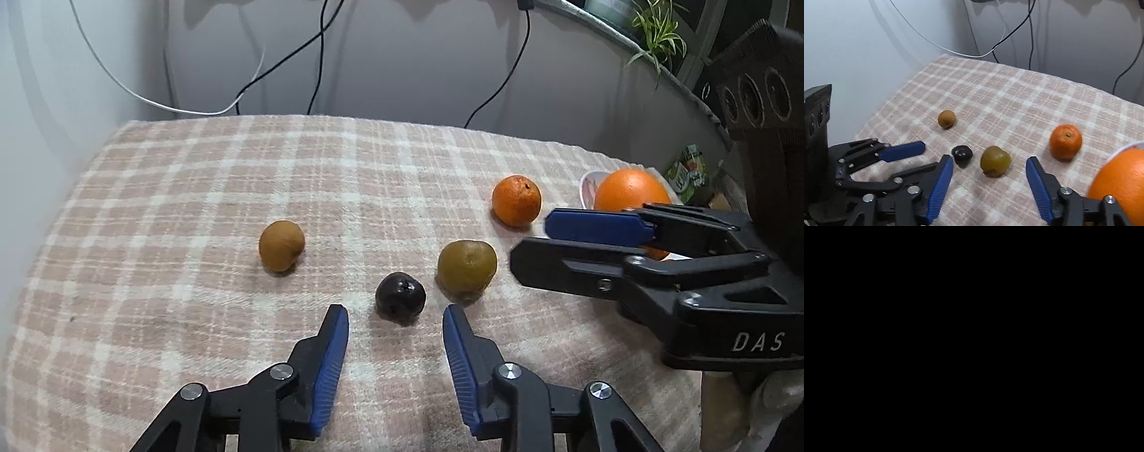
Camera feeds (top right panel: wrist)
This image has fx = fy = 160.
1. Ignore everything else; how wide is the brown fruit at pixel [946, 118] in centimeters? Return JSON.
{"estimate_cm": 2.9}
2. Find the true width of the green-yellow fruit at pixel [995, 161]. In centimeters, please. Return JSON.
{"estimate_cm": 3.2}
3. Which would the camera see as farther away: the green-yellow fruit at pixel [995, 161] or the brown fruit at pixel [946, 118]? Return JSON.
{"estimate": "brown fruit"}
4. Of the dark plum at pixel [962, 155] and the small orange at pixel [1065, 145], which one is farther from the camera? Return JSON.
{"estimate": "dark plum"}
